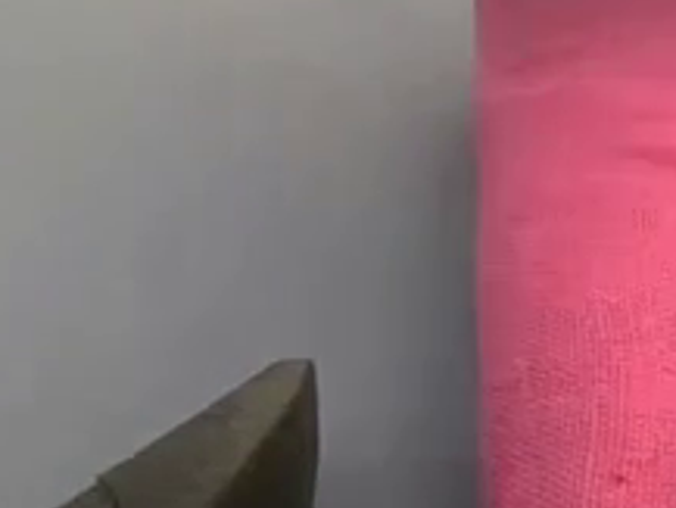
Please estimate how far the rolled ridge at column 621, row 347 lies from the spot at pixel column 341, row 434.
About 4.0 cm, straight-line.
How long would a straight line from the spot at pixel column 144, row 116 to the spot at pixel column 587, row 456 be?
Just about 9.4 cm.
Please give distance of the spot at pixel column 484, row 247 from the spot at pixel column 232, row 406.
3.6 cm
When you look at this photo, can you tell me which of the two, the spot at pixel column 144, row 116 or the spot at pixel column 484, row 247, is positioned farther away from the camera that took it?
It's the spot at pixel column 144, row 116.
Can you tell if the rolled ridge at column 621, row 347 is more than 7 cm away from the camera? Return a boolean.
true
